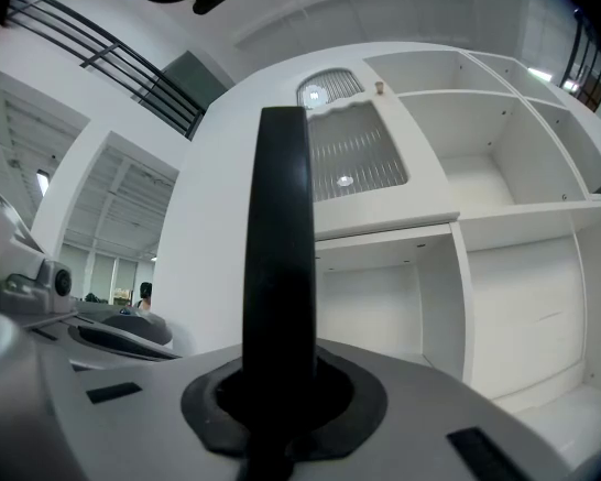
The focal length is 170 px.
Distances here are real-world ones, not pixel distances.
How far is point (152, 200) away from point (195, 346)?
236.6 centimetres

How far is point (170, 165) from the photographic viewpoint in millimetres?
1351

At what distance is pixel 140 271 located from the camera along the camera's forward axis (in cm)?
388.6

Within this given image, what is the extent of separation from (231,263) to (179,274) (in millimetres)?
468

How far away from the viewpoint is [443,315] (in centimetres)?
22.1

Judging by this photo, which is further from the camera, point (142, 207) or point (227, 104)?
point (142, 207)

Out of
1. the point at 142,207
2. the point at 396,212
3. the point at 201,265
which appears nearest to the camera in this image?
the point at 396,212

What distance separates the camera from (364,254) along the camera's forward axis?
30.1 centimetres

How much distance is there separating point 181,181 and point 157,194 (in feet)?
3.113

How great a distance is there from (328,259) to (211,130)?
187.9 centimetres

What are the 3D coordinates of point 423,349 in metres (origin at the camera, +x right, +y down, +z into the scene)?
(0.304, 0.259, 0.305)

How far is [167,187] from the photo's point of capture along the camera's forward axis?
1.703 meters

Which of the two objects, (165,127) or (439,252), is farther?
(165,127)

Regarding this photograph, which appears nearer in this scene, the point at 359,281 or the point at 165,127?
the point at 359,281

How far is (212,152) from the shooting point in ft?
3.929

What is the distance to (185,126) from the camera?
1670 millimetres

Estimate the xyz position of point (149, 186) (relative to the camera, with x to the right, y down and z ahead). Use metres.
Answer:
(-1.928, -0.736, 1.640)

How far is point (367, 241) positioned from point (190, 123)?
2633 millimetres

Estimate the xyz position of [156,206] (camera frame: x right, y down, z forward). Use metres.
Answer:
(-2.188, -0.565, 2.045)

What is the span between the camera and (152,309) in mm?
925

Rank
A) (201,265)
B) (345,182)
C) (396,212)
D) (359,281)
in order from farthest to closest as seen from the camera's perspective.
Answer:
1. (201,265)
2. (359,281)
3. (345,182)
4. (396,212)

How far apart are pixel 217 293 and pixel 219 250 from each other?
0.693 ft

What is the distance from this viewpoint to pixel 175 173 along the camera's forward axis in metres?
1.460
